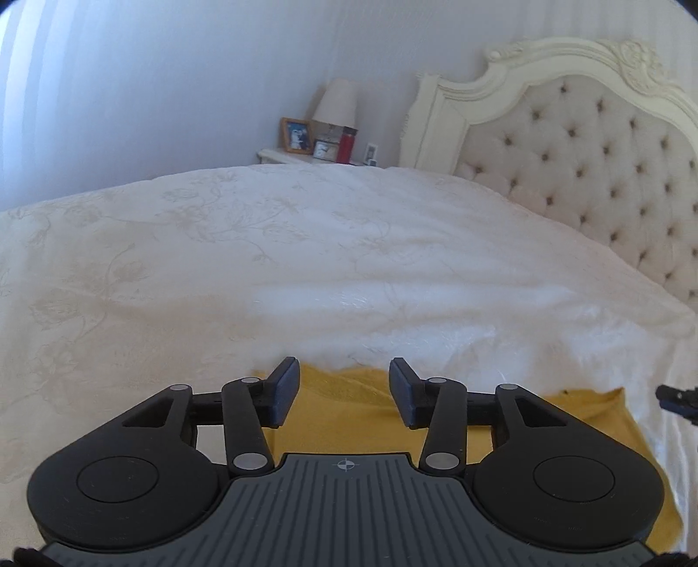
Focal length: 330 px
Where in the image do you see the white floral bedspread, and how far from the camera (in mm)? Write "skip" for anything that's not in the picture.
column 217, row 261, 348 mm
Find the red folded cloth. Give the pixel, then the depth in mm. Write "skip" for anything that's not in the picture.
skip
